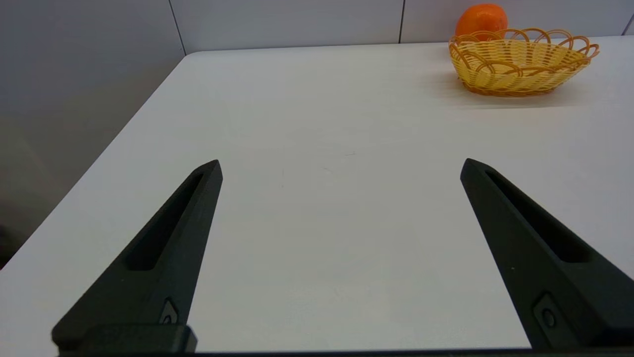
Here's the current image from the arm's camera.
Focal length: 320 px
> In the actual world, the point at (350, 37) is how far from the point at (388, 253)? Roughly is fine. Use a full sentence.
As the crow flies, the point at (350, 37) to the point at (388, 253) is 47 centimeters.
> In the actual world, the point at (459, 201) is how far from the point at (2, 154)? Roughly is fine. Use a full sentence.
As the crow flies, the point at (459, 201) to the point at (2, 154) is 102 centimeters.
> In the actual world, the point at (323, 123) is how far from the point at (533, 247)? Roughly is fine. Use a full sentence.
As the crow flies, the point at (323, 123) to the point at (533, 247) is 32 centimeters.
> Taking the point at (533, 247) as the closer one, how much farther is the point at (459, 201)? Roughly is fine. Use a full sentence.
The extra depth of the point at (459, 201) over the point at (533, 247) is 20 centimeters.
> Looking at this photo, what's the depth of the point at (388, 253)? Roughly is fine. Use a full sentence.
The distance from the camera to the point at (388, 253) is 24 centimeters.
> nearer the camera? the point at (618, 160) or the point at (2, 154)
Use a full sentence.
Comparing the point at (618, 160) with the point at (2, 154), the nearer to the camera is the point at (618, 160).
> quick check: the point at (350, 37) or the point at (323, 123) closer to cam? Use a full sentence.
From the camera's viewpoint, the closer of the point at (350, 37) and the point at (323, 123) is the point at (323, 123).
